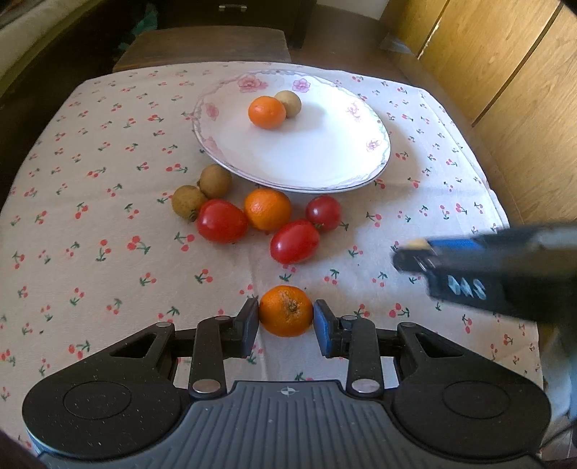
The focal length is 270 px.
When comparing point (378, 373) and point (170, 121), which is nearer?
point (378, 373)

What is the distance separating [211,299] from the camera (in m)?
0.173

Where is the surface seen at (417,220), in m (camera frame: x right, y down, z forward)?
(0.126, -0.023, 0.239)

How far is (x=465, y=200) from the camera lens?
0.265m

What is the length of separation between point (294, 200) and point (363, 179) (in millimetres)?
59

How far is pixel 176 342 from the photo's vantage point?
0.292ft

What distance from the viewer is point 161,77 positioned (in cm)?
27.8

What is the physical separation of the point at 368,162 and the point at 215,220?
0.474 feet

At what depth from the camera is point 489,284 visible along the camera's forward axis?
8.7 centimetres

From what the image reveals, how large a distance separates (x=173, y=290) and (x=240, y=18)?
0.939 m

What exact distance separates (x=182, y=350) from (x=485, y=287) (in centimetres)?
12.4

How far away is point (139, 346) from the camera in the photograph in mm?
79

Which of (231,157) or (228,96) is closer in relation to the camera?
(231,157)

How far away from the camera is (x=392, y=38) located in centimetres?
92.1

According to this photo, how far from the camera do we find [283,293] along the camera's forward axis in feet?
0.469

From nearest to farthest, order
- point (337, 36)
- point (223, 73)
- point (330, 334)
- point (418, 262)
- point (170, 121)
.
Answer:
1. point (330, 334)
2. point (418, 262)
3. point (170, 121)
4. point (223, 73)
5. point (337, 36)

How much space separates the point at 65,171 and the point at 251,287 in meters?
0.215

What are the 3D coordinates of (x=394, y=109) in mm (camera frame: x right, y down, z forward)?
(150, -189, 323)

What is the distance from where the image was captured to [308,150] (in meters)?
0.244

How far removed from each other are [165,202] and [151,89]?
18.7 centimetres

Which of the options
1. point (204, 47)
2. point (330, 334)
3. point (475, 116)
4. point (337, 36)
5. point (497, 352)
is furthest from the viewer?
point (337, 36)

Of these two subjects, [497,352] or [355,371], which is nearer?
[355,371]

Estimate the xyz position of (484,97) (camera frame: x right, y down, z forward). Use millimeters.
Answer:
(600, -447, 564)
